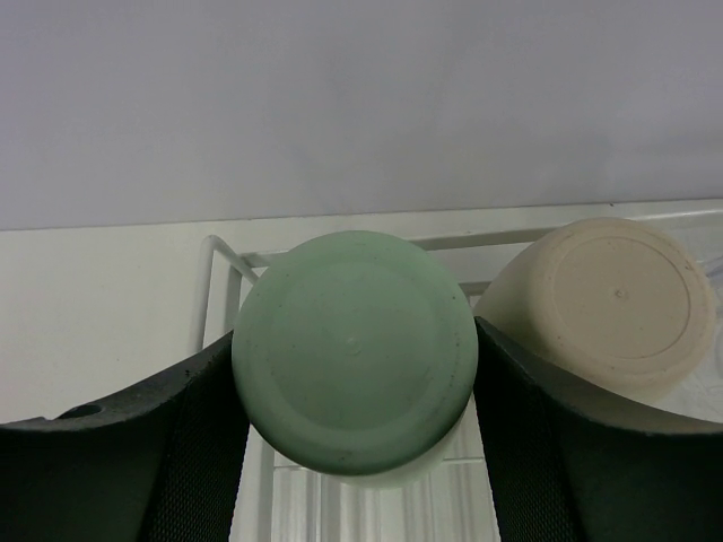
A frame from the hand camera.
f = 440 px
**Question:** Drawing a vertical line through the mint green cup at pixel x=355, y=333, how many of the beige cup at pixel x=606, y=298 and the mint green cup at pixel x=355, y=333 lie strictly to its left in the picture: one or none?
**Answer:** none

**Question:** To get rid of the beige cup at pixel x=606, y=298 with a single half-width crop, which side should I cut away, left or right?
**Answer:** right

